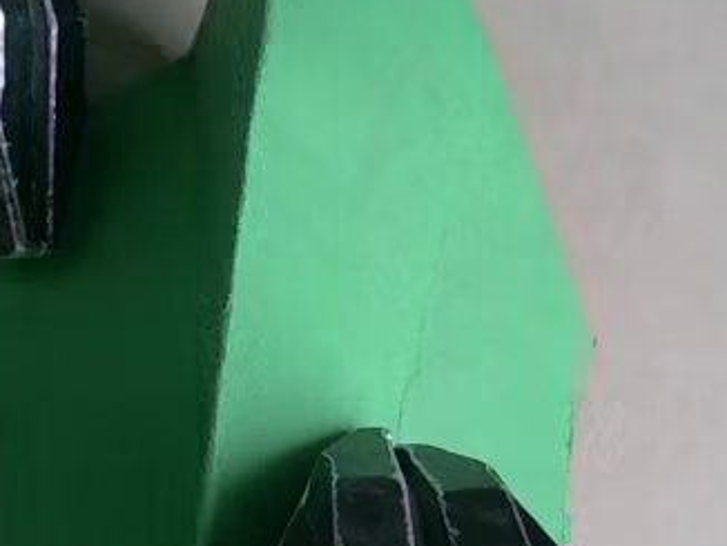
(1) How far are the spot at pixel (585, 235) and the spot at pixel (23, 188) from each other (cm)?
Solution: 10.6 cm
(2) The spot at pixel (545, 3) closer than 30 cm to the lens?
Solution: yep
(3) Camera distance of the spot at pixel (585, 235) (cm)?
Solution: 16.8 cm
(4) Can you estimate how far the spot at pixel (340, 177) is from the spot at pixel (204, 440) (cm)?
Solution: 4.1 cm
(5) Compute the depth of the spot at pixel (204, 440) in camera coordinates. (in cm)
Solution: 8.7 cm
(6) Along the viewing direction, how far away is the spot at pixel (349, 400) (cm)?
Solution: 10.0 cm
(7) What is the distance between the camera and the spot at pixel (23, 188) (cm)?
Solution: 10.0 cm
